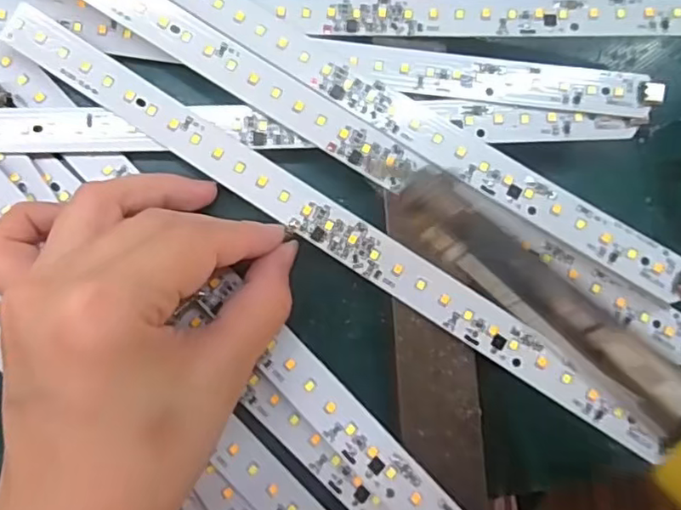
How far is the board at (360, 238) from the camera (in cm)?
22.0
